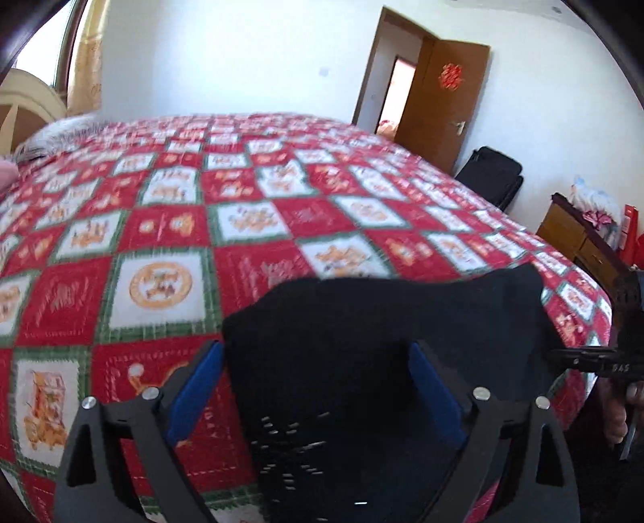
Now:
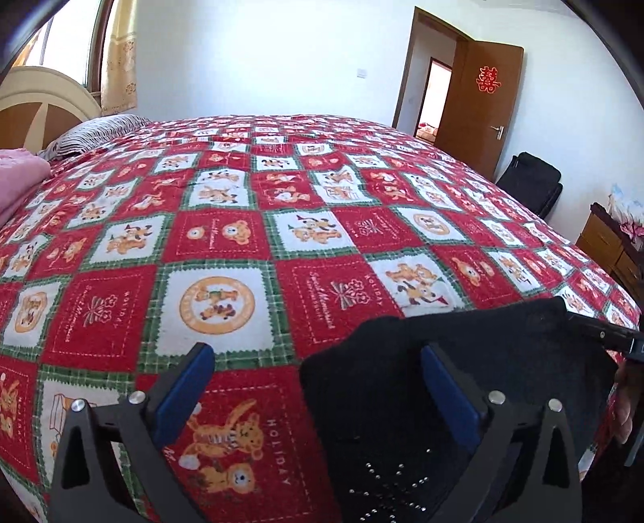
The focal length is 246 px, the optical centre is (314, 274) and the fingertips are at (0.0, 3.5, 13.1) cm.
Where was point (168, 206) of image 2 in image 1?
[124, 204]
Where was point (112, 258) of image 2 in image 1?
[75, 253]
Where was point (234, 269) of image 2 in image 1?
[177, 255]
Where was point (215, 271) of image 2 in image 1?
[160, 258]
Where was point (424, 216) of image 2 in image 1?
[363, 204]
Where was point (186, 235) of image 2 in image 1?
[138, 230]
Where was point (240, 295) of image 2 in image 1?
[180, 276]
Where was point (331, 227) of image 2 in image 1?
[268, 217]
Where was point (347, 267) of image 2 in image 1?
[278, 251]
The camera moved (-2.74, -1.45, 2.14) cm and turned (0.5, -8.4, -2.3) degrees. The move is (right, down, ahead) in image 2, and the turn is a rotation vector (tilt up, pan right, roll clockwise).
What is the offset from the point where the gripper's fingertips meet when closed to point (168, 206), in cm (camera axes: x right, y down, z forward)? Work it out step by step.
Same point in image 1: (124, 204)
Lens distortion: too large to triangulate
Depth ≈ 24.5 cm
Right of the camera ≈ -17.2 cm
Down from the camera ≈ -8.0 cm
From the fingertips = (right, down, depth) − fingertips = (-17.2, -8.0, 24.5) − (0.0, 3.5, 13.1) = (-17.2, -11.5, 11.4) cm
Between the fingers? no
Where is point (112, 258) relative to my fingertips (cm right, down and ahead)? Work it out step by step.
Same point in image 1: (75, 253)
Lens distortion: too large to triangulate
Depth ≈ 16.6 cm
Right of the camera ≈ -18.1 cm
Down from the camera ≈ -1.4 cm
From the fingertips = (right, down, depth) − fingertips = (-18.1, -1.4, 16.6) − (0.0, 3.5, 13.1) = (-18.1, -4.9, 3.5) cm
Between the fingers? no
